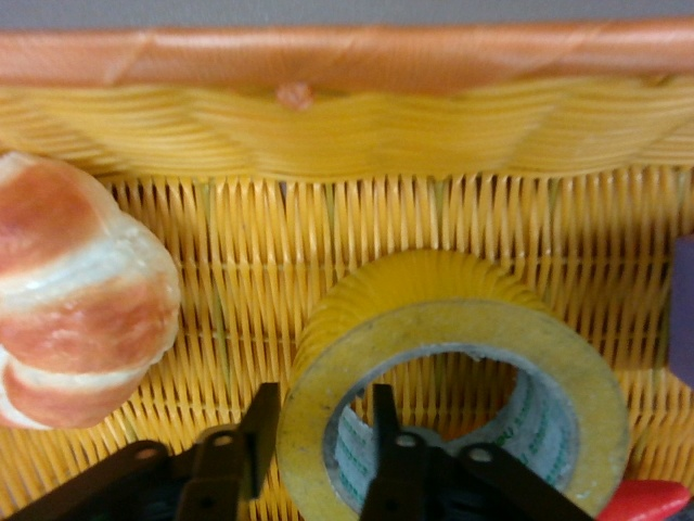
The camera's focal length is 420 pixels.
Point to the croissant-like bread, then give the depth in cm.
column 76, row 293, 12.0 cm
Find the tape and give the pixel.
column 455, row 326
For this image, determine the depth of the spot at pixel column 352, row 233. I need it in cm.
16.2 cm.
